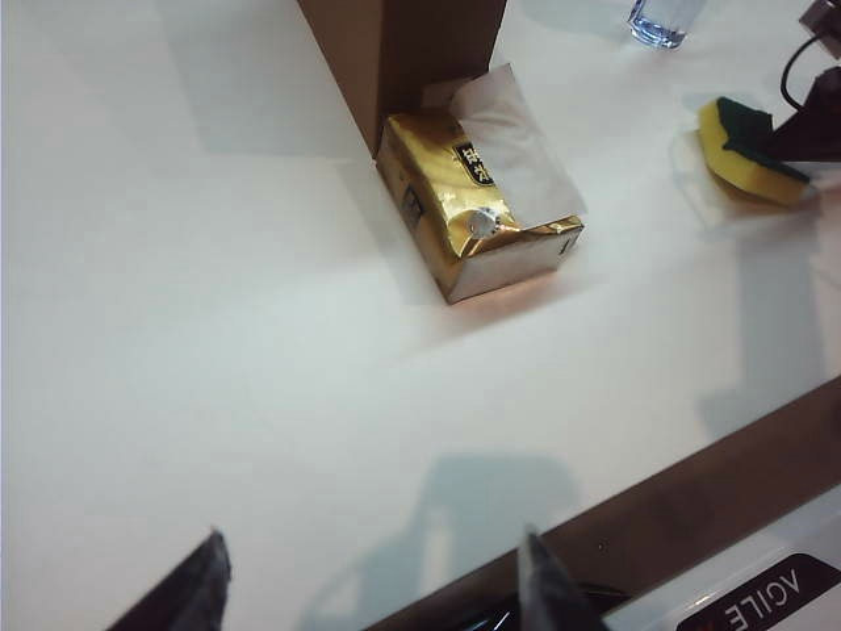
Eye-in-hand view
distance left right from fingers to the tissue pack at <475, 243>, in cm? right: 3.5 centimetres
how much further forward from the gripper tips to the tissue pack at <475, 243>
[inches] 11.9 inches
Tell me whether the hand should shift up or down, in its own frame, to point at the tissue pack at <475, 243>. down
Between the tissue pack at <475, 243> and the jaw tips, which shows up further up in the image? the tissue pack at <475, 243>
